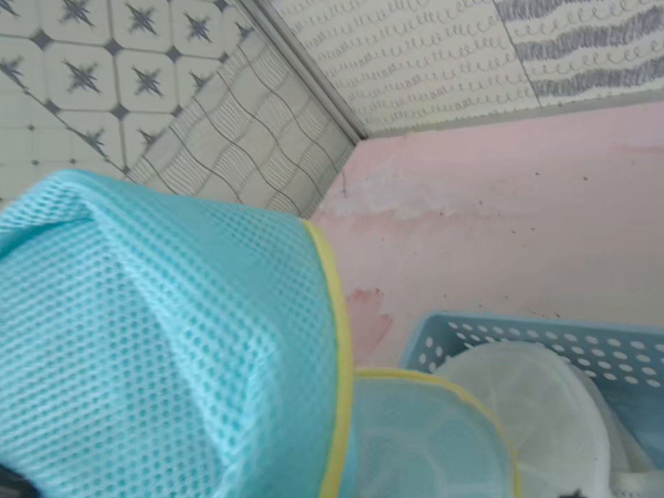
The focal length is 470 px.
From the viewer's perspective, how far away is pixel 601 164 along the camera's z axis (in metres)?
0.482

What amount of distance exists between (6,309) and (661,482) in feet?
1.150

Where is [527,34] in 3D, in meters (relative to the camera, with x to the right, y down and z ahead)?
(0.245, -0.248, 0.561)

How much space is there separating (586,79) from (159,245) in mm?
587

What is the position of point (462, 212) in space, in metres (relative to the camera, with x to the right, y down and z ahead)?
(0.170, -0.044, 0.591)

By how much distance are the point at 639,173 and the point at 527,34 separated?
223 millimetres

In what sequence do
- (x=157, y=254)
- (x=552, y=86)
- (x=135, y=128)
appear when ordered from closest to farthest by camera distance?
(x=157, y=254), (x=552, y=86), (x=135, y=128)

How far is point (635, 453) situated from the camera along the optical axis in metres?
0.289

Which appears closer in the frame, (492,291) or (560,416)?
(560,416)

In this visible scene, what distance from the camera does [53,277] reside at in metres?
0.171

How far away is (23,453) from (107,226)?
0.081m

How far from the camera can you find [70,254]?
16.9cm

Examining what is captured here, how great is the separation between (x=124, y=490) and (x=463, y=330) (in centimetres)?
30.4

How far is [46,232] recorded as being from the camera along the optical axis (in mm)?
175

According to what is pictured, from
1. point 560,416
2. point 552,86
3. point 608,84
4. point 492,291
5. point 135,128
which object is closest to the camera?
point 560,416

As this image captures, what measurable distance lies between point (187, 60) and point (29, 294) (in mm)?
671

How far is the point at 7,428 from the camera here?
174 millimetres

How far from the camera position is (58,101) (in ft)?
2.221

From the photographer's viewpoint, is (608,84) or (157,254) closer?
(157,254)

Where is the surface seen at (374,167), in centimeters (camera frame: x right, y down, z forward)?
(7.7, -13.1, 81.2)

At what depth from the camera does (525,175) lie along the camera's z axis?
553 millimetres

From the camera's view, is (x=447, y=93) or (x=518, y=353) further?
(x=447, y=93)

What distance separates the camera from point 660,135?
0.451 metres
